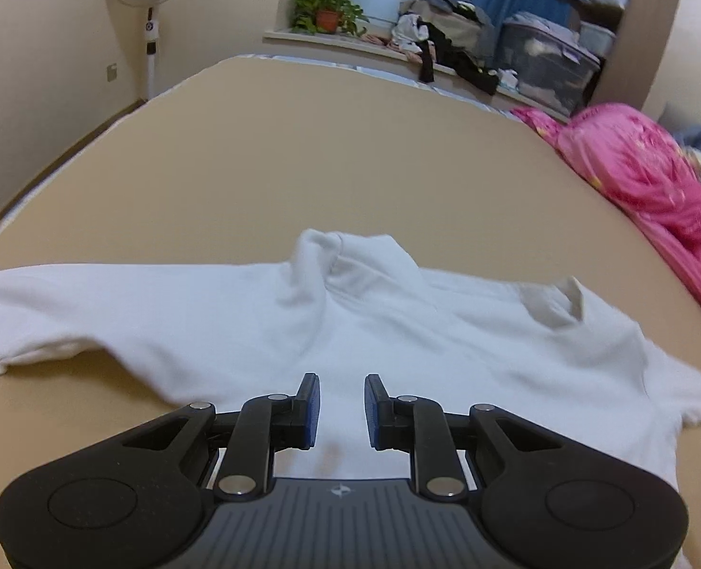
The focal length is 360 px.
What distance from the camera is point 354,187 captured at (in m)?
0.47

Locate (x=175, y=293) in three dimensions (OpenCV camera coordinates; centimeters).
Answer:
(-14.7, 0.7, 27.1)

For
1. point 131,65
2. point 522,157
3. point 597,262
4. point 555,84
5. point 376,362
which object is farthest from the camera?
point 555,84

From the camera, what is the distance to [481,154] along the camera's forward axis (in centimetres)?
73.4

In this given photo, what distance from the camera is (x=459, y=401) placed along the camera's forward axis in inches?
9.99

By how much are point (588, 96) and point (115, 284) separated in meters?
2.45

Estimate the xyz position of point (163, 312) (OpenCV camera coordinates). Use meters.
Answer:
(-0.148, 0.022, 0.252)

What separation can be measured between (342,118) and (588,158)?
82.8 centimetres

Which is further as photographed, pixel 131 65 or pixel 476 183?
pixel 131 65

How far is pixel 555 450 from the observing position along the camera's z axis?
0.06 metres

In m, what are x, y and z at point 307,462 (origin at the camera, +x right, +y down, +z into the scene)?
(-0.026, 0.110, 0.197)

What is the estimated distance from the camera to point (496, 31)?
173.6cm

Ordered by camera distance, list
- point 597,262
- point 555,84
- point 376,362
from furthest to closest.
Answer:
point 555,84 → point 597,262 → point 376,362

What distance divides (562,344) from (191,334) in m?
0.34

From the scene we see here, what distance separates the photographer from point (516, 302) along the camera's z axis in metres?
0.34

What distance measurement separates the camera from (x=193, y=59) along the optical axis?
145.5 centimetres

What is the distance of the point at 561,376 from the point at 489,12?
2460mm

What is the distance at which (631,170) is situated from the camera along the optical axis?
2.615 ft

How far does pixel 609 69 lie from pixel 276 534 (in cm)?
244.9

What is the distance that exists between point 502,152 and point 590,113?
74.8 cm

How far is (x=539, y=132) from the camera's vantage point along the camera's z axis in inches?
46.02

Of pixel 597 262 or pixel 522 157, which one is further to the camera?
pixel 522 157

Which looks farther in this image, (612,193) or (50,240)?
(612,193)
